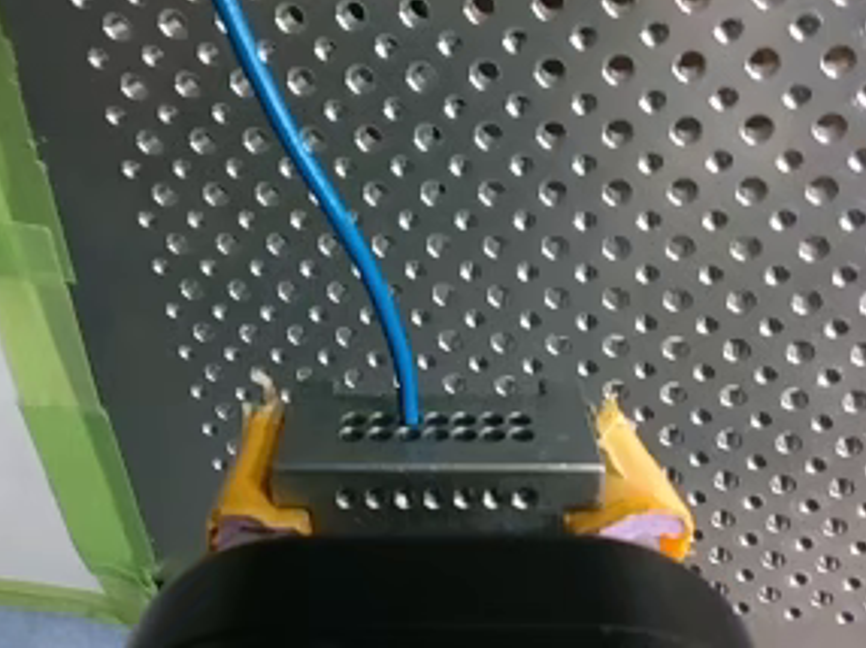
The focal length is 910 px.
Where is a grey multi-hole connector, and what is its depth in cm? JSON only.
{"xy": [485, 470], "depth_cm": 11.1}
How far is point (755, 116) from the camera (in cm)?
27.2
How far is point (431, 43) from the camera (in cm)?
27.9
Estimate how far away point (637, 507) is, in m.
0.112
